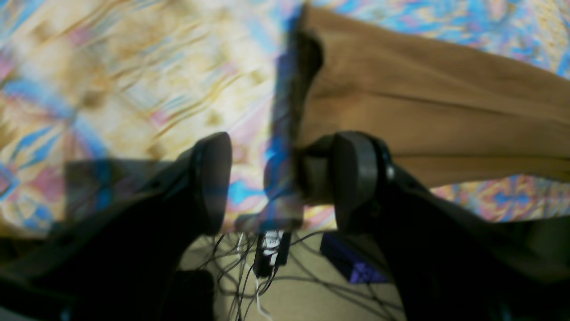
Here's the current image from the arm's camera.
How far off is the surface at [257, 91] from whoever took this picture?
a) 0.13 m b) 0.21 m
a) 0.13 m
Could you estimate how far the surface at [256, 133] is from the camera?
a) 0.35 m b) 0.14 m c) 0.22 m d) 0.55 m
b) 0.14 m
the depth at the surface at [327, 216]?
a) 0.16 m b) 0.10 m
a) 0.16 m
